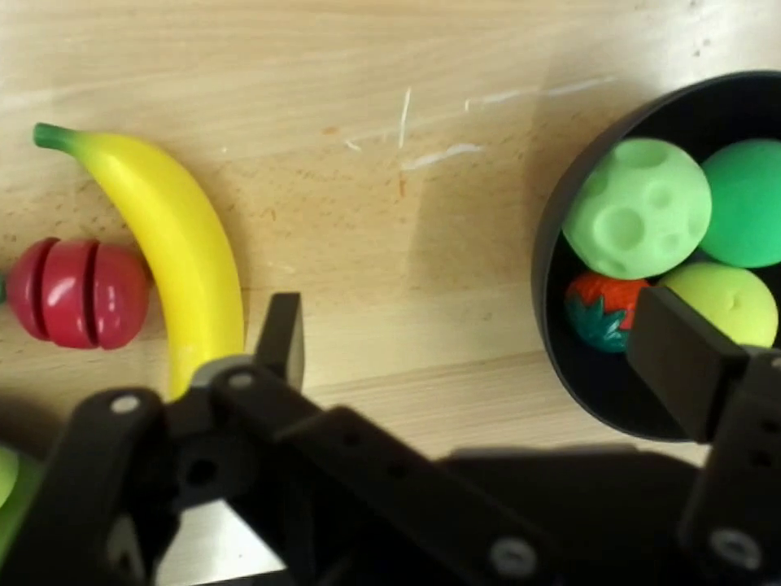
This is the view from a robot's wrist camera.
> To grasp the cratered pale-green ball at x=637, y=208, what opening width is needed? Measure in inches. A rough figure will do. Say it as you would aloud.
two inches
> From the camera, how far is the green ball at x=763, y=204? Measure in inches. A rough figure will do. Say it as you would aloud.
ten inches
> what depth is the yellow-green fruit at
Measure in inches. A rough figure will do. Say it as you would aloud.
eleven inches
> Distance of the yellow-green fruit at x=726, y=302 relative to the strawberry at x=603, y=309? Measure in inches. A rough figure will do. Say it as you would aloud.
two inches
